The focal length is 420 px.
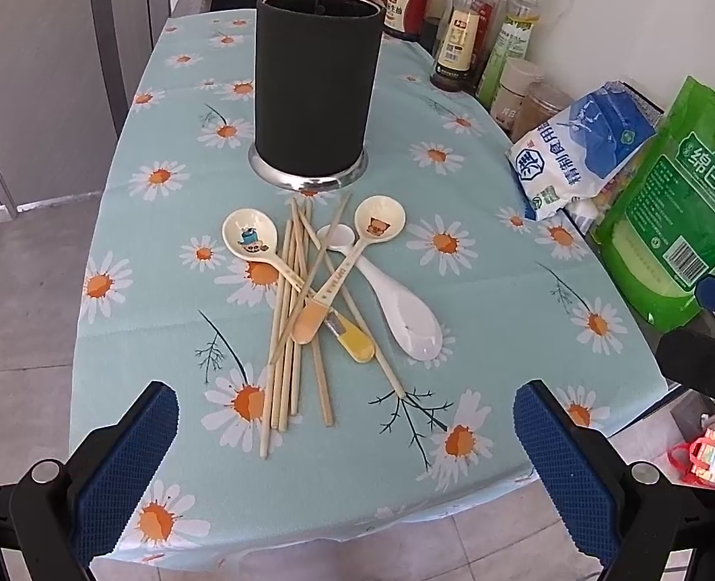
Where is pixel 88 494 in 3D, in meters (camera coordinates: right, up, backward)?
(-0.052, -0.041, -0.062)

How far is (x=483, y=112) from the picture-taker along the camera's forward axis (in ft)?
1.688

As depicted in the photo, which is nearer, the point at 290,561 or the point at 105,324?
the point at 105,324

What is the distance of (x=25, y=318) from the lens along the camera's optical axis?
1.154 m

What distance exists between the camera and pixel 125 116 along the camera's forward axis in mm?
1277

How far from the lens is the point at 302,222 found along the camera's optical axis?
345 millimetres

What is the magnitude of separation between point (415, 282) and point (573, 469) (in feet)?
0.840

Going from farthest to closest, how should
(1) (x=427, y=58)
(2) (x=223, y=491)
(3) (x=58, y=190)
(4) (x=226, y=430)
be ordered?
(3) (x=58, y=190), (1) (x=427, y=58), (4) (x=226, y=430), (2) (x=223, y=491)

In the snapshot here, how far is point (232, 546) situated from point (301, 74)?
33.1 centimetres

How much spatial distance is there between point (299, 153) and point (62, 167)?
5.151ft

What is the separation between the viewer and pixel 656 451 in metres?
1.183

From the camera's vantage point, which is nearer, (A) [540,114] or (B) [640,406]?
(B) [640,406]

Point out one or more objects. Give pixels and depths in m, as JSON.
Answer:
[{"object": "white spoon", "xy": [406, 316], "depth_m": 0.285}, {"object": "black holder", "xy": [315, 87], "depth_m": 0.299}, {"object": "table", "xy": [133, 198], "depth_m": 0.344}]

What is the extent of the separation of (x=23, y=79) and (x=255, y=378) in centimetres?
155.7

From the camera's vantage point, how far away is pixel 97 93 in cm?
116.1

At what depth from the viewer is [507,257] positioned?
36.0 centimetres

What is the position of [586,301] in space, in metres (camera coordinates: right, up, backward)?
(0.211, -0.012, -0.342)

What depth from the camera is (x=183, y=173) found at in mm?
372
